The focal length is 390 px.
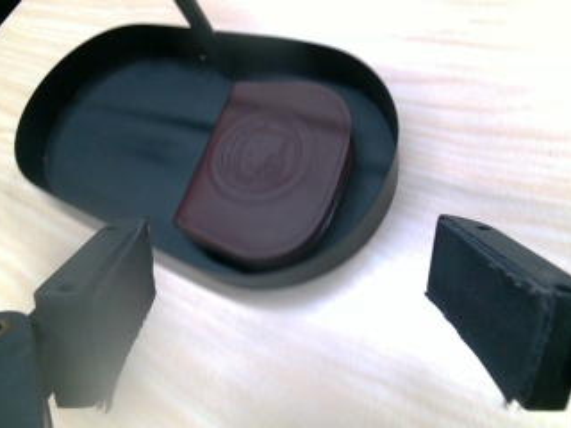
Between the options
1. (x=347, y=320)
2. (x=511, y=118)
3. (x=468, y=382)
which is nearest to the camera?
(x=468, y=382)

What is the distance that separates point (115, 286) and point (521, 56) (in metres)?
0.250

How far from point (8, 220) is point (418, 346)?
30.9 cm

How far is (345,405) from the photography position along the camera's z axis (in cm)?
17.9

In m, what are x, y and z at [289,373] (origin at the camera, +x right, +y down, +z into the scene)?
(0.002, 0.079, 0.191)

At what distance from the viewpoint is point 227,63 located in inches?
10.92

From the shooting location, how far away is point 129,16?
0.367 m

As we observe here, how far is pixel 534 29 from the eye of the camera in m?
0.234

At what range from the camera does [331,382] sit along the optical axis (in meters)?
0.184

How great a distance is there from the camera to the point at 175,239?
23.9 cm

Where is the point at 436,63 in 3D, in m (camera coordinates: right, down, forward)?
(0.091, -0.092, 0.243)

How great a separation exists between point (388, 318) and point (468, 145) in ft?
0.338

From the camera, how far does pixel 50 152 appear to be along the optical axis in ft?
1.022

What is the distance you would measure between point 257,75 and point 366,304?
0.581ft

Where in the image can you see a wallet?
(266, 175)

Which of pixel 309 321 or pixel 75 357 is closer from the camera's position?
pixel 75 357

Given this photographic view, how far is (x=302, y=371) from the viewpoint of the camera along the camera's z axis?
190mm

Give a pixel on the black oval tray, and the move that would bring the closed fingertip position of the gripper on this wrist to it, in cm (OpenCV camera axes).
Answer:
[40, 115], offset (-20.7, -9.2, 19.6)

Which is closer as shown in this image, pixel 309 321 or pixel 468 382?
pixel 468 382
